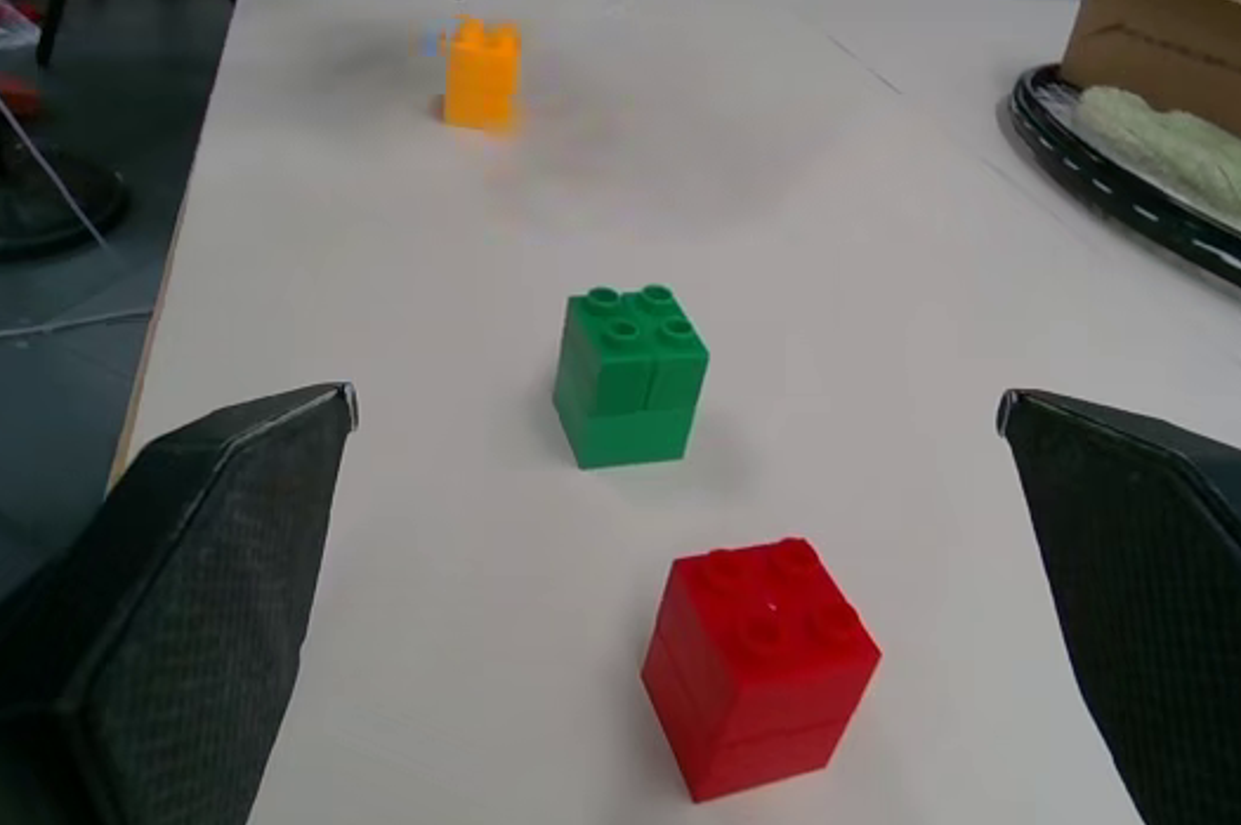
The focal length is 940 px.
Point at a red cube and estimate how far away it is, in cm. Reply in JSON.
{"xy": [763, 665], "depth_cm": 15.6}
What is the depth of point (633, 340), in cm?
23.0
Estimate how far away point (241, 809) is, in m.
0.072
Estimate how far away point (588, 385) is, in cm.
23.5
